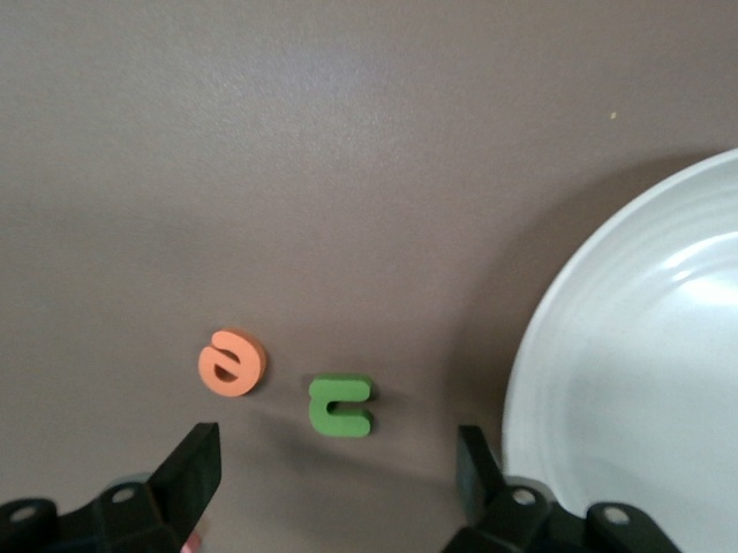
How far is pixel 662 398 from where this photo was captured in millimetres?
162

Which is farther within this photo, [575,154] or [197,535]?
[197,535]

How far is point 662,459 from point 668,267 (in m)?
0.072

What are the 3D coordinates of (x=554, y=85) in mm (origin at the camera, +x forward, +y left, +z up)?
(165, -68, 72)

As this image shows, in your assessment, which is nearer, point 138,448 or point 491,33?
point 491,33

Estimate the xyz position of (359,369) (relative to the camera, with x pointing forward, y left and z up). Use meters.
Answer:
(0.179, 0.005, -0.036)

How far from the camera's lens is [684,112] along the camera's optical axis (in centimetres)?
16.2

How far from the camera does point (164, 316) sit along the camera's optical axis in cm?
18.4

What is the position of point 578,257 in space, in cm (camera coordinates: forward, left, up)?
(14.4, -6.7, 0.7)

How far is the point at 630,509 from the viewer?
0.099 m

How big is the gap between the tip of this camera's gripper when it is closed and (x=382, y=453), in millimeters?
25

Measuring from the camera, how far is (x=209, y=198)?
0.587 ft

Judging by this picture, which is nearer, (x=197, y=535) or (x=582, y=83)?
(x=582, y=83)

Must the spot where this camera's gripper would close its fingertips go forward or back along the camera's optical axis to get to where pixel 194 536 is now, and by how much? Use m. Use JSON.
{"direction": "forward", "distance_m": 0.027}

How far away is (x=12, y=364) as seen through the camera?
7.52 inches

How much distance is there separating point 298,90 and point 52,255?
12.4cm

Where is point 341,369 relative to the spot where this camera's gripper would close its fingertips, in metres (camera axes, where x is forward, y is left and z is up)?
(0.016, 0.001, 0.023)

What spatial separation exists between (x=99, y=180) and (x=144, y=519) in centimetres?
13.9

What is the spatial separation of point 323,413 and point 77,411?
0.108 m

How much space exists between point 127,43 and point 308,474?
0.622 feet

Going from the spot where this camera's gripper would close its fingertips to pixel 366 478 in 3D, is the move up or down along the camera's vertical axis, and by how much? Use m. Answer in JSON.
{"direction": "down", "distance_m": 0.022}

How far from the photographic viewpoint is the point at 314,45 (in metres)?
0.171

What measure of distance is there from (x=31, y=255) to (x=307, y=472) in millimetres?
148

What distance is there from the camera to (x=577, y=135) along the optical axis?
0.166 metres

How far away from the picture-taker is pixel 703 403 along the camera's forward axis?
161mm
